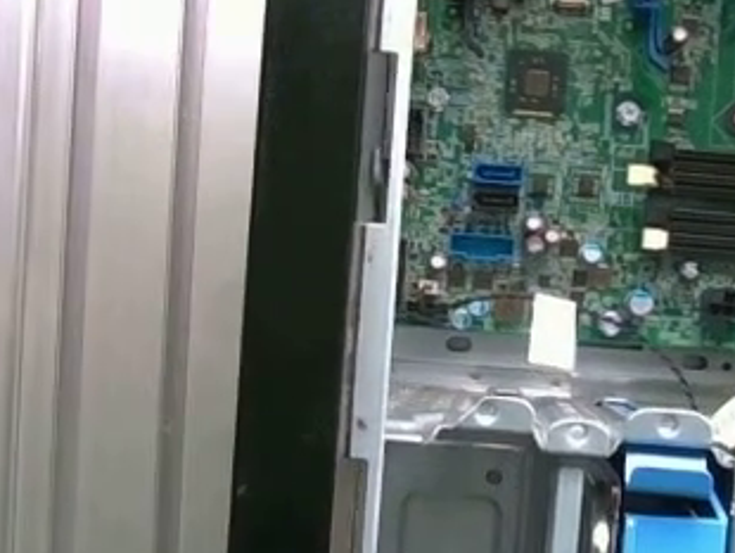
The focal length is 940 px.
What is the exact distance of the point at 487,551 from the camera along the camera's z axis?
1.122 feet

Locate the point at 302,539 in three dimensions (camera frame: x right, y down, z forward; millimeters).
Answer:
(-12, 49, 174)

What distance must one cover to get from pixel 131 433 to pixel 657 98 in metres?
0.23

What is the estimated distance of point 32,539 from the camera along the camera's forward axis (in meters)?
0.37

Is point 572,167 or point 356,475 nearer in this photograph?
point 356,475

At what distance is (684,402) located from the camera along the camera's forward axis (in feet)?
1.09

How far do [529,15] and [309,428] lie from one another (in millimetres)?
211

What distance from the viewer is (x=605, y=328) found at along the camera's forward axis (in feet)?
1.06

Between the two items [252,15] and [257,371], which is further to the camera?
[252,15]

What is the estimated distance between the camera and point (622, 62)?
32.9 centimetres

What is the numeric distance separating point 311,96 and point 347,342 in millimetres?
46

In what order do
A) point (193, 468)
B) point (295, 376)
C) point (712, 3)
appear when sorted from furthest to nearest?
point (193, 468)
point (712, 3)
point (295, 376)

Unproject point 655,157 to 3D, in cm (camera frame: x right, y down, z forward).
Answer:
(9.6, -3.9, 30.5)

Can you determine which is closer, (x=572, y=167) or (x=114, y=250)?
(x=572, y=167)

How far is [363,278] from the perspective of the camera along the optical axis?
0.595 ft

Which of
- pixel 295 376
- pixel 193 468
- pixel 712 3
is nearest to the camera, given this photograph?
pixel 295 376

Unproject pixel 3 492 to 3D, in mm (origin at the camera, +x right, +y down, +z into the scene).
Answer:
(-138, 83, 370)

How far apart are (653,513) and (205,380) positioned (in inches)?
8.45

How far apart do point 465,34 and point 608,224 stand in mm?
83

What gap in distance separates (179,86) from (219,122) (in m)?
0.02

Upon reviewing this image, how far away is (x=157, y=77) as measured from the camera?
0.37m

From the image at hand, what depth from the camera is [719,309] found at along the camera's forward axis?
30.9 cm

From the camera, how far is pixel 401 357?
0.34 m
